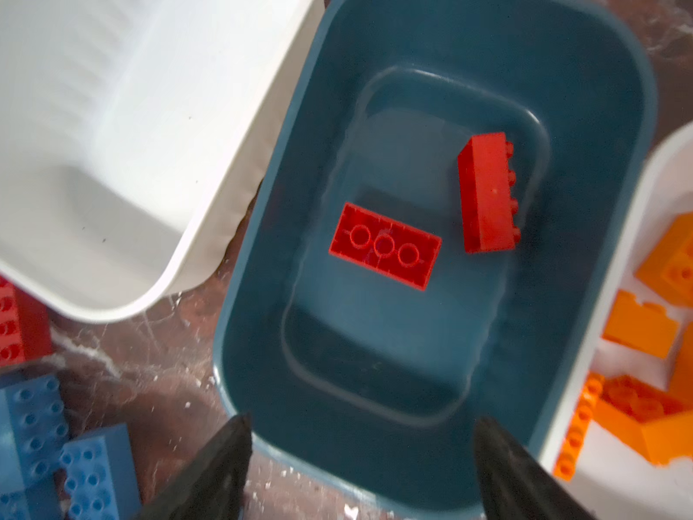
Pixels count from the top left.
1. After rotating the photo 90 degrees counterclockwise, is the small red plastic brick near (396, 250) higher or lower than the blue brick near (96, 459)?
higher
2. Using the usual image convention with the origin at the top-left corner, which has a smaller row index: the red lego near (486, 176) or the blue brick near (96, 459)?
the red lego
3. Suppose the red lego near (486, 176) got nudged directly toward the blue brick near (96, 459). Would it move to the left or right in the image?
left
